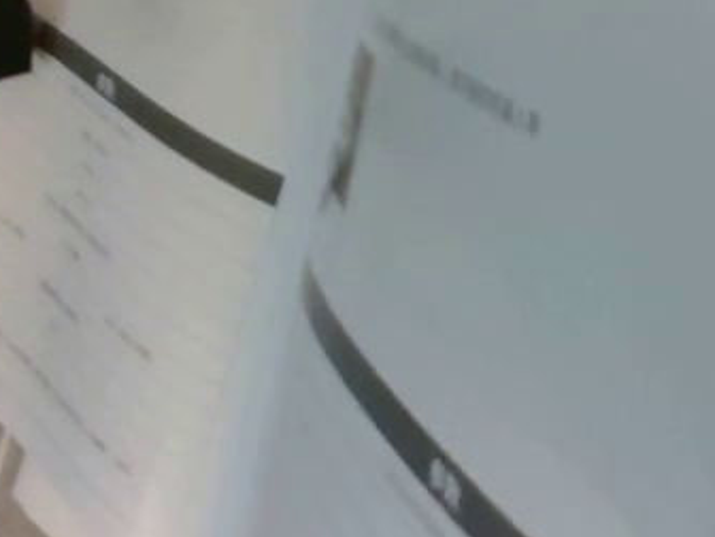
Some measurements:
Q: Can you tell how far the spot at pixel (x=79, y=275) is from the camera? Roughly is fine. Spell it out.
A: Three hundred fifty-three millimetres.
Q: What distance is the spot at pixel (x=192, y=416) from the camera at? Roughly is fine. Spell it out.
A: Three hundred twenty-nine millimetres.
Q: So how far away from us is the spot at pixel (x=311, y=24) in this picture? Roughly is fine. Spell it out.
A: Two hundred ninety-two millimetres.
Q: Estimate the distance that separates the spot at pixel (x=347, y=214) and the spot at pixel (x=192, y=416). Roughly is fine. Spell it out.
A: Seventy-eight millimetres.
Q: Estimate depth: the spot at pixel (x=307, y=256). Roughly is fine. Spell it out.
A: Three hundred millimetres.
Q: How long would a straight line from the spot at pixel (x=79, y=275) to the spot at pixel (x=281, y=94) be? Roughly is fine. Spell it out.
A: Eighty-eight millimetres.
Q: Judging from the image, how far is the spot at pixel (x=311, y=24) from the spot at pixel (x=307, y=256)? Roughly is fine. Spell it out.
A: Fifty-two millimetres.
